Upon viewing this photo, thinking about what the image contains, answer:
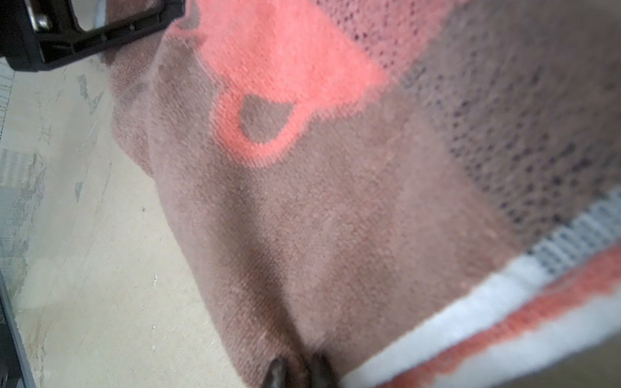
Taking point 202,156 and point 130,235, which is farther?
point 130,235

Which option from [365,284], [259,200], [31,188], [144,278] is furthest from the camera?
[31,188]

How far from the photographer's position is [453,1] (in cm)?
6.8

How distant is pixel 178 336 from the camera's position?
0.142 metres

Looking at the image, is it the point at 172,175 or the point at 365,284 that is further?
the point at 172,175

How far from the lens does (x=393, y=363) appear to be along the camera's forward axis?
0.080 metres

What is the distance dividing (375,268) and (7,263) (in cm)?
48.4

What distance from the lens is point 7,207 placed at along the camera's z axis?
1.233 ft

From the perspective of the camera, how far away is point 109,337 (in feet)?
0.594

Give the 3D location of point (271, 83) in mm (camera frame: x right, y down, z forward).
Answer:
(-14, -37, 106)

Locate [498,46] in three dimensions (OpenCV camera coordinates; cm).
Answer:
(4.0, -2.9, 6.4)

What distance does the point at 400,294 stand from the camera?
7.8 cm

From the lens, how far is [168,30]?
0.498 feet

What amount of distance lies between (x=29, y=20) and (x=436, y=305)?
19.5 cm

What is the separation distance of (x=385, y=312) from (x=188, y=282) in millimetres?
106

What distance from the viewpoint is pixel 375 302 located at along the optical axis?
0.082m

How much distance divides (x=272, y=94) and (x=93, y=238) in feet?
0.653

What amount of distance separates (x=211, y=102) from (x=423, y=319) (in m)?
0.104

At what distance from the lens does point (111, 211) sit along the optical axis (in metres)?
0.201

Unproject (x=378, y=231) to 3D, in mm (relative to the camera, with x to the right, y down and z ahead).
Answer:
(19, 10, 81)

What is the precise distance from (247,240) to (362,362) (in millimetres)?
53

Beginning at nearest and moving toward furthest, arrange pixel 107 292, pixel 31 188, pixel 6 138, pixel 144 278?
pixel 144 278
pixel 107 292
pixel 31 188
pixel 6 138

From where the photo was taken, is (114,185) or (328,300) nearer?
(328,300)
